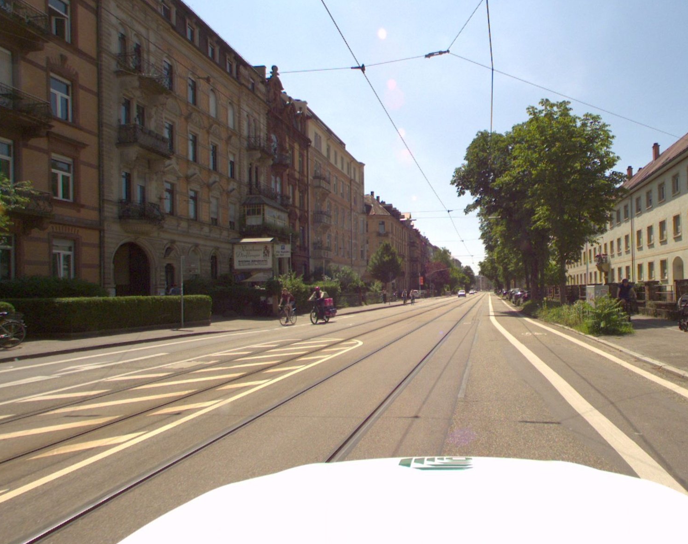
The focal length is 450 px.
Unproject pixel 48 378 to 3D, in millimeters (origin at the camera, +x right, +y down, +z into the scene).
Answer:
(-5237, 1947, 9383)

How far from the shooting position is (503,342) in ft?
38.6

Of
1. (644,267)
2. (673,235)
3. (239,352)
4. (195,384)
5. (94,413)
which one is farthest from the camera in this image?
(644,267)

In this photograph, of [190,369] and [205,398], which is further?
[190,369]

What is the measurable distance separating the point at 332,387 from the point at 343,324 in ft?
44.2

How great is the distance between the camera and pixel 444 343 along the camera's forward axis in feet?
39.1

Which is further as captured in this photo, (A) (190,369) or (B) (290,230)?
(B) (290,230)

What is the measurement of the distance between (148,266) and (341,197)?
3444 cm

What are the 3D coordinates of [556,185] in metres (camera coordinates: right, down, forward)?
(9.63, -3.89, 19.04)

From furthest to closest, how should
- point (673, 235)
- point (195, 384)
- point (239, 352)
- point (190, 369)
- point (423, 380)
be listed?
point (673, 235), point (239, 352), point (190, 369), point (195, 384), point (423, 380)

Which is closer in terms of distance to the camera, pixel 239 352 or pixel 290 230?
pixel 239 352

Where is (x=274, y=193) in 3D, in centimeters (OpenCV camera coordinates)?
(-528, -626, 3887)

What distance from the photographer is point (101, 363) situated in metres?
11.1

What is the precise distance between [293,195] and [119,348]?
32.8 meters

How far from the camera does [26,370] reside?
10.5 m

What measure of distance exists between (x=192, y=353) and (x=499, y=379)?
7909 millimetres

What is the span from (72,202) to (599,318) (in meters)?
23.0

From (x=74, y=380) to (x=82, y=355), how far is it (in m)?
4.05

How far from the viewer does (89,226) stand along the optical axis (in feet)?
78.0

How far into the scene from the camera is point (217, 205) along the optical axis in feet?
111

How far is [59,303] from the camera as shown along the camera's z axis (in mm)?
16522

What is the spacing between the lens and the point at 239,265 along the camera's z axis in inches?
1149

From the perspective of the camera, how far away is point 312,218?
49.5m
